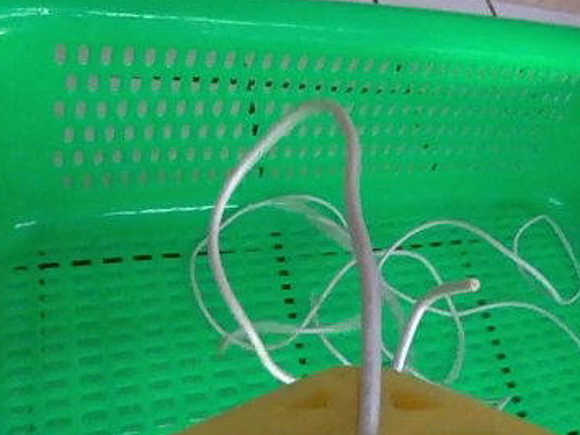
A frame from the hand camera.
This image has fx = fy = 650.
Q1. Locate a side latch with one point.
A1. Can't see any side latch

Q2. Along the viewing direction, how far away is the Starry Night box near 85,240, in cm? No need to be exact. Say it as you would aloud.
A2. Starry Night box not found

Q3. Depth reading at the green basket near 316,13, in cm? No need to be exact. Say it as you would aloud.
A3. Twenty-four centimetres

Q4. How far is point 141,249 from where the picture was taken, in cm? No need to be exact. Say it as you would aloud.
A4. Twenty-seven centimetres

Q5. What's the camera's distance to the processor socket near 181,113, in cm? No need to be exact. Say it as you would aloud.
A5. Can't see any processor socket

